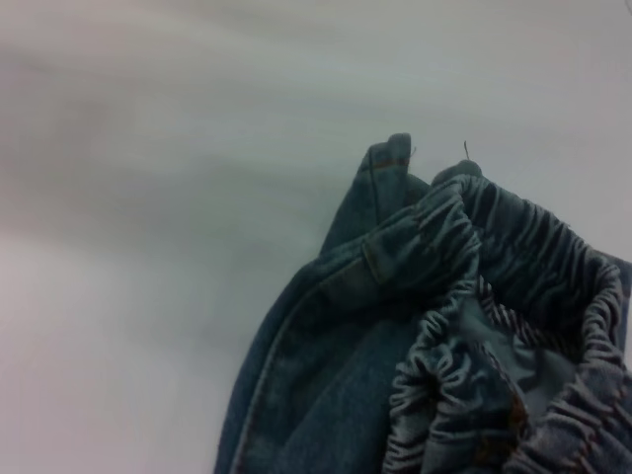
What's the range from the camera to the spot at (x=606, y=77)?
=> Looks like 42.2 cm.
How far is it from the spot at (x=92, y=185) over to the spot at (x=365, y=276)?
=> 12.7 cm or so.
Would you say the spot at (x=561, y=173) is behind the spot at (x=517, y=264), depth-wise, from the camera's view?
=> yes
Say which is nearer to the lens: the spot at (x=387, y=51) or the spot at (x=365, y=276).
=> Looks like the spot at (x=365, y=276).
